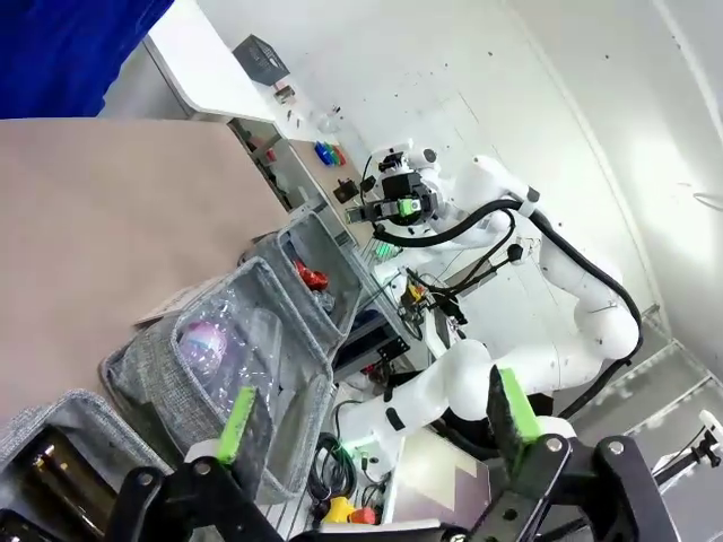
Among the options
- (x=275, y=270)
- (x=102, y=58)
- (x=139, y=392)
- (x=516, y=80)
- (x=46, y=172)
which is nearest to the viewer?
(x=139, y=392)

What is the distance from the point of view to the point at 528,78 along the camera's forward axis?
3.018 meters

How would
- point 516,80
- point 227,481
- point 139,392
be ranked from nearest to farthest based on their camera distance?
1. point 227,481
2. point 139,392
3. point 516,80

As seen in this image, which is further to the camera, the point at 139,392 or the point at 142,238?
the point at 142,238

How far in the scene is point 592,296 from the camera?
27.56 inches

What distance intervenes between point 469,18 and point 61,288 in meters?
3.603

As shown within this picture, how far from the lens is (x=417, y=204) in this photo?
2.159 feet

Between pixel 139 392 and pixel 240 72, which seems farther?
pixel 240 72

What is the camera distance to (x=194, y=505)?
0.091 meters

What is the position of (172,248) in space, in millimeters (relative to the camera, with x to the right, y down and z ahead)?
(-279, -42, 559)

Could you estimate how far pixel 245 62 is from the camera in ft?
5.665

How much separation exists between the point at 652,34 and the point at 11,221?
2.502 meters

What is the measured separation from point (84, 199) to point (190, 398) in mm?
312

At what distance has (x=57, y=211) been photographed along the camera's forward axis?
0.386m

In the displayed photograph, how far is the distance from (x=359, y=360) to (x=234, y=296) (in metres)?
1.686

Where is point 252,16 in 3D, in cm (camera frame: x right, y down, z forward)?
(-95.2, -227.2, 297.4)

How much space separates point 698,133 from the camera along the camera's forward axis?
1.589 metres

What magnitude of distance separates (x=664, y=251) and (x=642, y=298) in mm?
846

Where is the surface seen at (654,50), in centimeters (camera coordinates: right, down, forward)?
(155.9, -121.0, 153.0)

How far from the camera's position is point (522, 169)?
3.306 meters

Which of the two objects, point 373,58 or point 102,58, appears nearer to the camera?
point 102,58

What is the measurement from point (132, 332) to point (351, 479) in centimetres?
61.7

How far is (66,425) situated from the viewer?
259 millimetres
